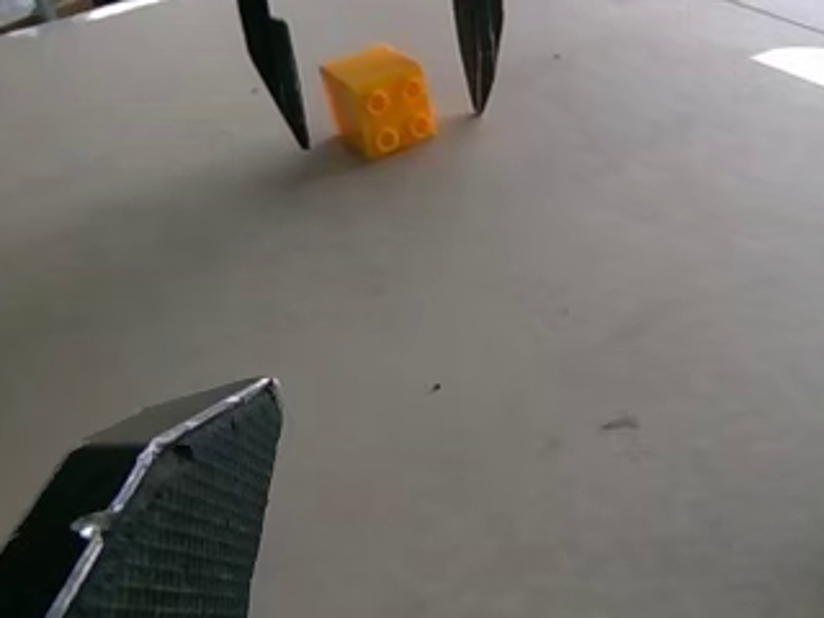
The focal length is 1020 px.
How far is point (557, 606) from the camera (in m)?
0.203
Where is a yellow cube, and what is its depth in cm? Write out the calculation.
Position in the image: (377, 86)
Edge pixels: (366, 51), (395, 153)
Size in the image = √((395 − 366)² + (153 − 51)²) = 106 px
True size ≈ 4.2 cm
Distance from the camera = focal length × true size / size in the image = 1020 × 4.2 / 106 = 40.4 cm
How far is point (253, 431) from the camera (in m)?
0.095
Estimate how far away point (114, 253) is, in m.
0.362
